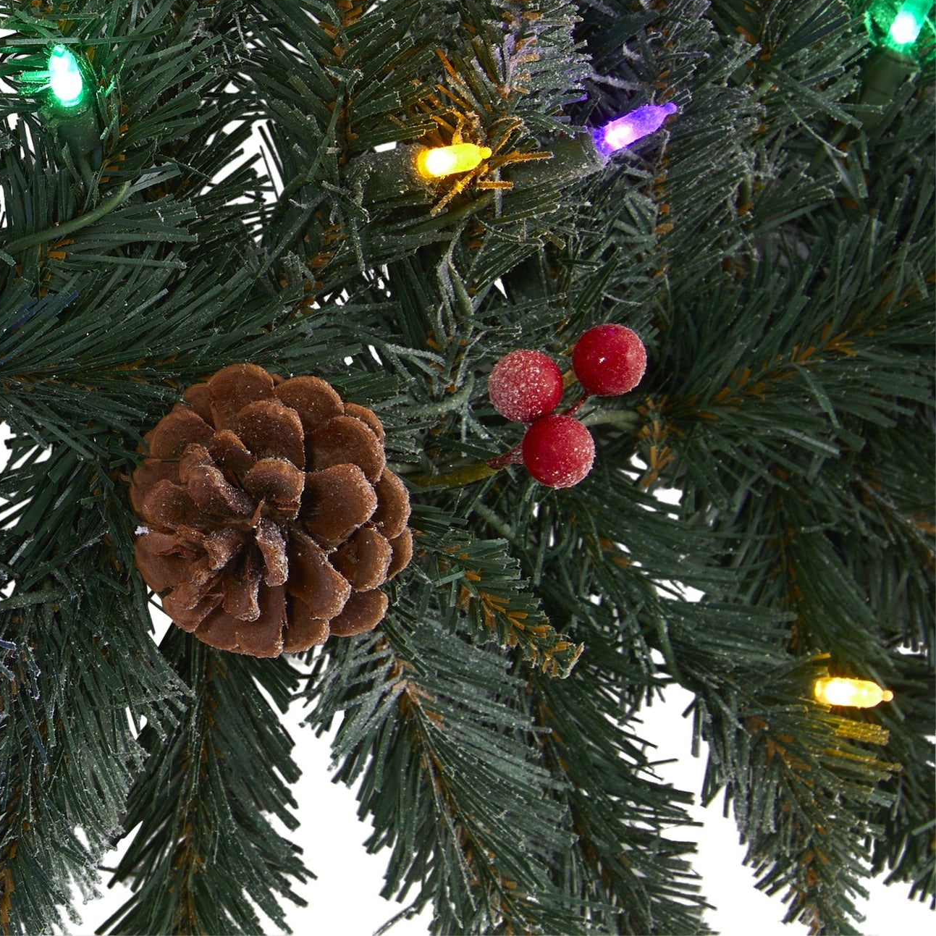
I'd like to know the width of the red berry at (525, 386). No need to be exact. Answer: 13 mm.
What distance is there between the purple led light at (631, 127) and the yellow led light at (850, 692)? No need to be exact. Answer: 129 mm.
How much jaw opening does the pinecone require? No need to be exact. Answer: 47 mm.
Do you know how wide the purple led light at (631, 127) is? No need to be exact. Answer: 5 mm.
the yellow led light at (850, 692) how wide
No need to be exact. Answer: 5 mm.
